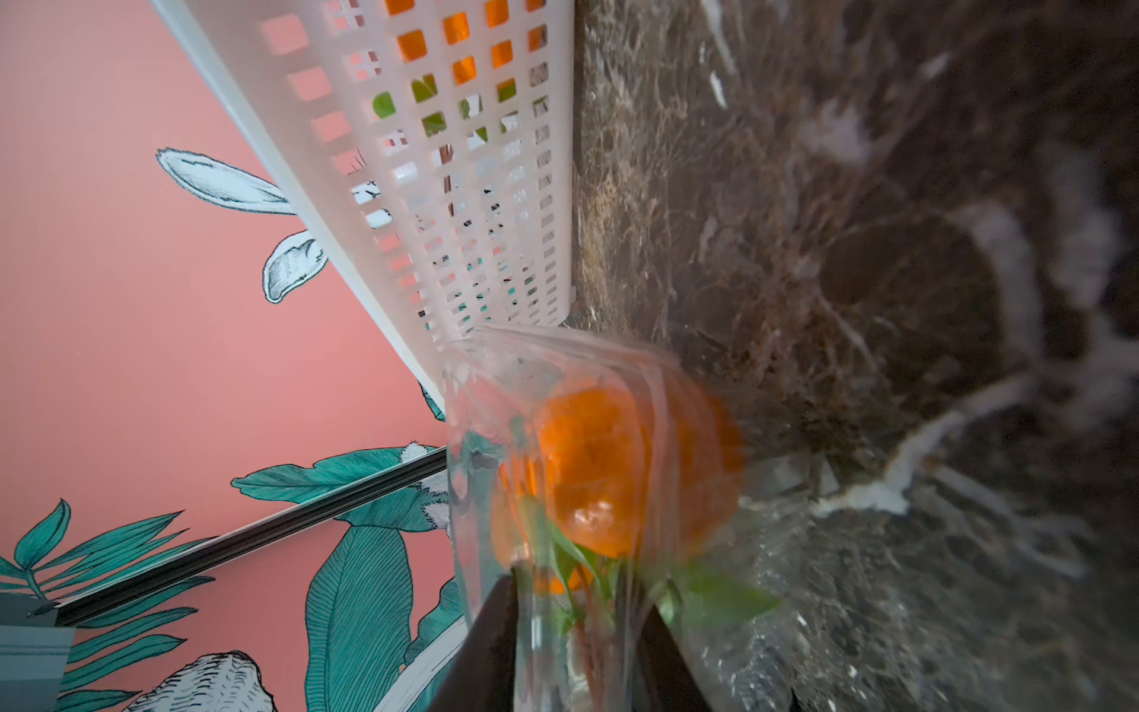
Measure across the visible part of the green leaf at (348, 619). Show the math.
True span ~ 18.8 cm
Edge pixels: (305, 619), (408, 619)
Span in pixels = 408 - 305 = 103 px
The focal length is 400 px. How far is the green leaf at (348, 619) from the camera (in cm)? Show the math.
Depth = focal length * true span / span in pixels = 400 * 18.8 / 103 = 73.0 cm
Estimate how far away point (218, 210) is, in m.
0.376
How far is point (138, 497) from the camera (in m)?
0.621
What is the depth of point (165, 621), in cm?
72.6
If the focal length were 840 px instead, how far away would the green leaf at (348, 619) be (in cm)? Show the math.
Depth = focal length * true span / span in pixels = 840 * 18.8 / 103 = 153.3 cm
